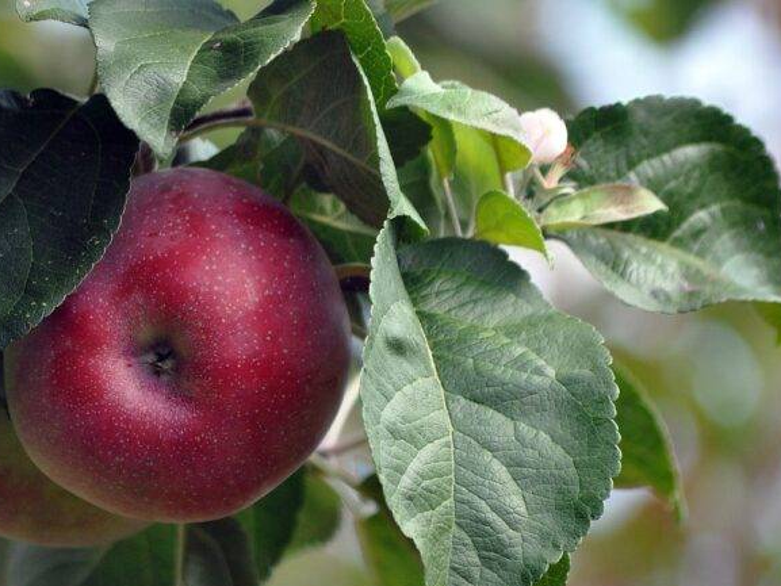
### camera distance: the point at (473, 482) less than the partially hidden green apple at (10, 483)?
Yes

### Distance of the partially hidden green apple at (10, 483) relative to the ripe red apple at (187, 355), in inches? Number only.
2.8

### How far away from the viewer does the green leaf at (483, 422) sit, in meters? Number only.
0.424

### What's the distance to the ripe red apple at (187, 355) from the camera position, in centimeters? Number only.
44.7

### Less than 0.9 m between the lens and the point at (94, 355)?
Yes

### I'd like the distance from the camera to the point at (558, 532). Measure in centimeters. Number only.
41.4

